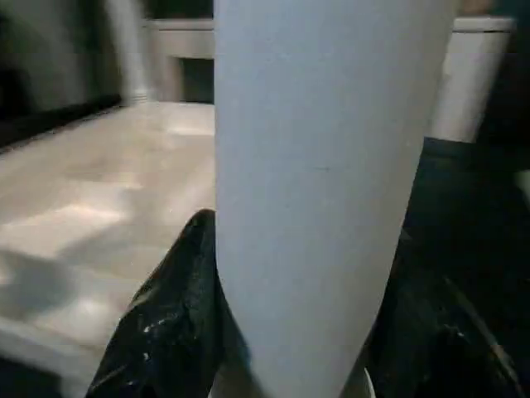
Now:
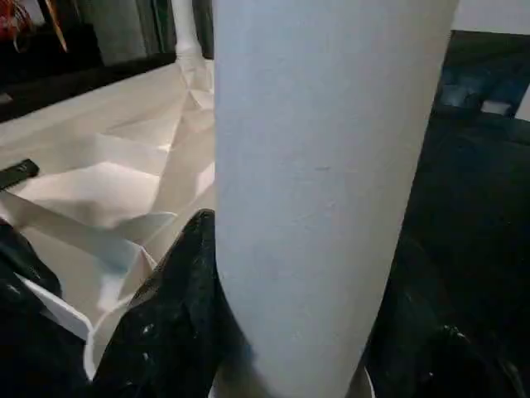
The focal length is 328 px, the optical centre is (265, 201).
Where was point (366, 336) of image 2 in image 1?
on the gripper
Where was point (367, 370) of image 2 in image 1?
on the gripper
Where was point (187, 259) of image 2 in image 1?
on the gripper
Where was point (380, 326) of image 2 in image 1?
on the gripper
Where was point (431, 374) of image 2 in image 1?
on the gripper
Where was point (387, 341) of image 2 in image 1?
on the gripper
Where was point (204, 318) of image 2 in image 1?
on the gripper
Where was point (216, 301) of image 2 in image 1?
on the gripper
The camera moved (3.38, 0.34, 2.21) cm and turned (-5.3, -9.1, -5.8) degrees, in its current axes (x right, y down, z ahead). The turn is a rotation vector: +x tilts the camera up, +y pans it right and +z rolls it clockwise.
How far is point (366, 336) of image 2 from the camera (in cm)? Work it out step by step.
In image 1: it moves with the camera, so can't triangulate
Depth by eye ≈ 6.9 cm
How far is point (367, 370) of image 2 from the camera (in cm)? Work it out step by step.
In image 1: it moves with the camera, so can't triangulate
Depth by eye ≈ 7.4 cm
